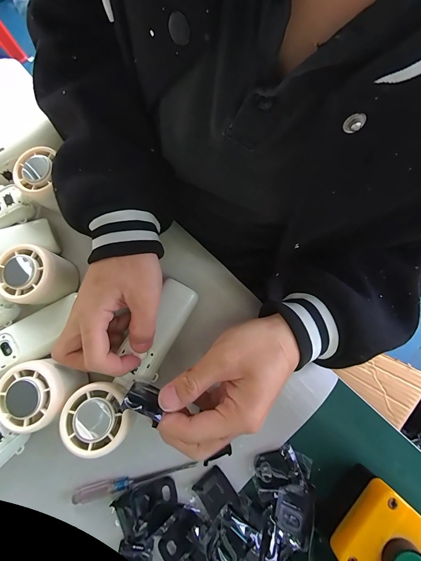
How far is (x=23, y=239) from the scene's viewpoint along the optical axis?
0.943 feet

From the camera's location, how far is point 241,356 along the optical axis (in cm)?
19.8

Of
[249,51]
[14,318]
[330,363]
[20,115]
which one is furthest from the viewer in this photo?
[20,115]

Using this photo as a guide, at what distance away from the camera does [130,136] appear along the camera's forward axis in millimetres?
237

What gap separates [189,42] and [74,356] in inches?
9.56

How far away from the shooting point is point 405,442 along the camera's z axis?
26.6 cm

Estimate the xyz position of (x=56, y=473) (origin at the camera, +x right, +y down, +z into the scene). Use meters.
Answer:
(-0.146, 0.183, 0.255)

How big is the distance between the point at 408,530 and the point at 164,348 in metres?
0.23

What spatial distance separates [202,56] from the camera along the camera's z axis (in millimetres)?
153

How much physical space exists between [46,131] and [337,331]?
36.0 cm

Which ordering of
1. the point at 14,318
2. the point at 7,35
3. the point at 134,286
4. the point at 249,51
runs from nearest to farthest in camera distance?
the point at 249,51
the point at 134,286
the point at 14,318
the point at 7,35

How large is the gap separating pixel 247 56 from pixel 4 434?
1.095 feet

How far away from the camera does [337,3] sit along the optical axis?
12.1 centimetres

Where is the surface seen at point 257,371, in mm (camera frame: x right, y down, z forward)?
(34, 65, 194)

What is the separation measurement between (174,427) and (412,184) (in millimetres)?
223

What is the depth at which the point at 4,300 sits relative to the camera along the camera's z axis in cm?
26.3

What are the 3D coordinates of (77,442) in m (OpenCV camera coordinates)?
(-0.107, 0.130, 0.217)

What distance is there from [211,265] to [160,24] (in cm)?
20.8

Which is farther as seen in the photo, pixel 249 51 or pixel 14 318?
pixel 14 318

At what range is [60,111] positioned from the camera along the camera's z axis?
247 millimetres

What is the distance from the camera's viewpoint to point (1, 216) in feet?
0.95

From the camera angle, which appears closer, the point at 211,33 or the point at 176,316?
the point at 211,33

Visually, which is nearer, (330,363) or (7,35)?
(330,363)
